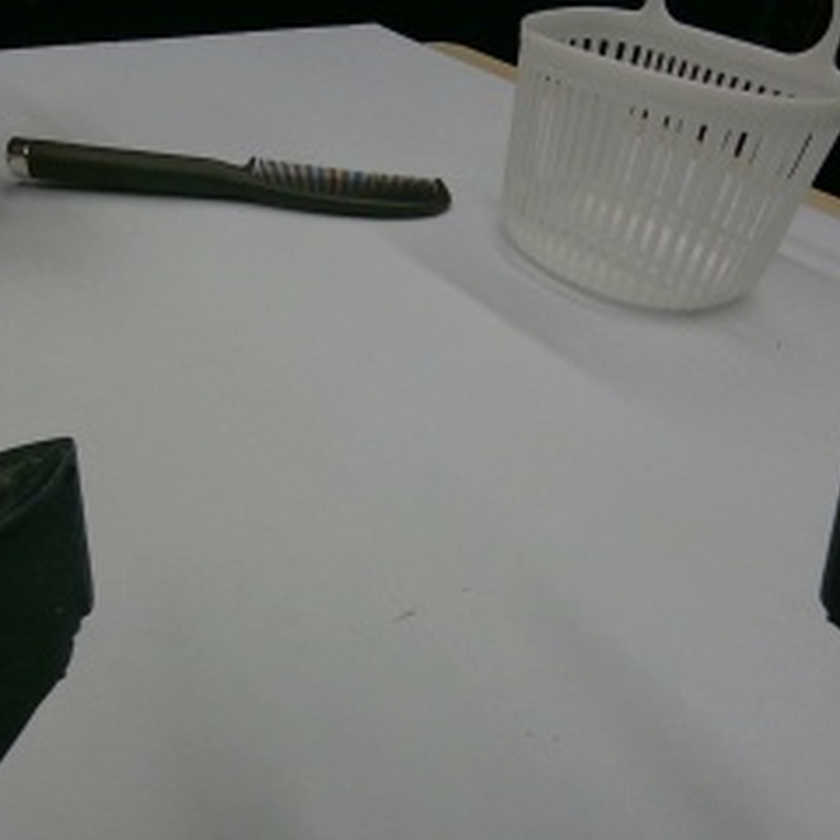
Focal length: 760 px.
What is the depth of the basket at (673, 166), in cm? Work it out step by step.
Actual span ≈ 12.5 cm
Opposite edges: (509, 155), (824, 155)
Span in pixels = 824 - 509 = 315 px
Depth = focal length × actual span / span in pixels = 760 × 12.5 / 315 = 30.2 cm
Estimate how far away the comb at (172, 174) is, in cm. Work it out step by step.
Actual span ≈ 21.4 cm
Opposite edges: (7, 159), (449, 201)
Span in pixels = √((449 - 7)² + (201 - 159)²) = 444 px
Depth = focal length × actual span / span in pixels = 760 × 21.4 / 444 = 36.6 cm
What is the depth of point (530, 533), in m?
0.222
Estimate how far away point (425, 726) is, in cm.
17.3
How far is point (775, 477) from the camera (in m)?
0.252
